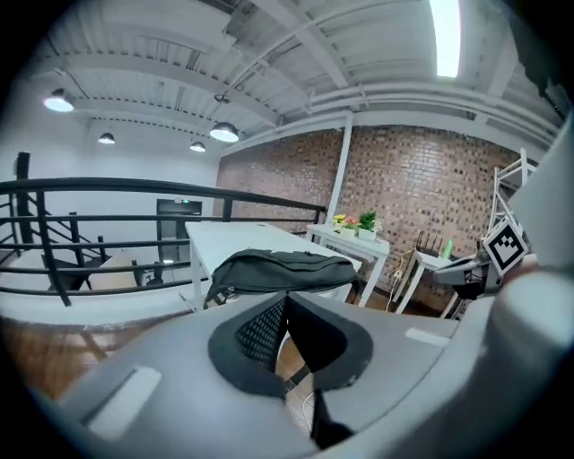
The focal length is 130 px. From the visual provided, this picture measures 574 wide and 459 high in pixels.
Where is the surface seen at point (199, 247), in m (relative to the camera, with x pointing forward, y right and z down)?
(0.439, -0.317, 0.075)

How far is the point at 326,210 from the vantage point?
217.2 centimetres

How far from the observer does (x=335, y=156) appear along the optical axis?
2027 mm

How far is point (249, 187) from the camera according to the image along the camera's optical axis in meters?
3.780

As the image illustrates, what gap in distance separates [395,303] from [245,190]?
14.086 feet

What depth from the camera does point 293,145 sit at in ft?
8.625

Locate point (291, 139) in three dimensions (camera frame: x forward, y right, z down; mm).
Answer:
(2654, 106, -1925)

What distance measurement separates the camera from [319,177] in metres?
2.252

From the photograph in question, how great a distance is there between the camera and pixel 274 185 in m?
3.035

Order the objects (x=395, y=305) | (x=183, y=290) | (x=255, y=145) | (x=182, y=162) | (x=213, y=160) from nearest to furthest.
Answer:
(x=183, y=290)
(x=395, y=305)
(x=255, y=145)
(x=182, y=162)
(x=213, y=160)

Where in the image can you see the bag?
(282, 268)

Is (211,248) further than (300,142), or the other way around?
(300,142)

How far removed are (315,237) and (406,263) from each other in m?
1.384

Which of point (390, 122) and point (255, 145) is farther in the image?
point (255, 145)

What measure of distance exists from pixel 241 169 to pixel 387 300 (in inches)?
191.10

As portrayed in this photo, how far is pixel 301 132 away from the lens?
8.052ft

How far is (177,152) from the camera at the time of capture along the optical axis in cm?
399.9

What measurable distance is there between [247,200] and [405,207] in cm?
186.1
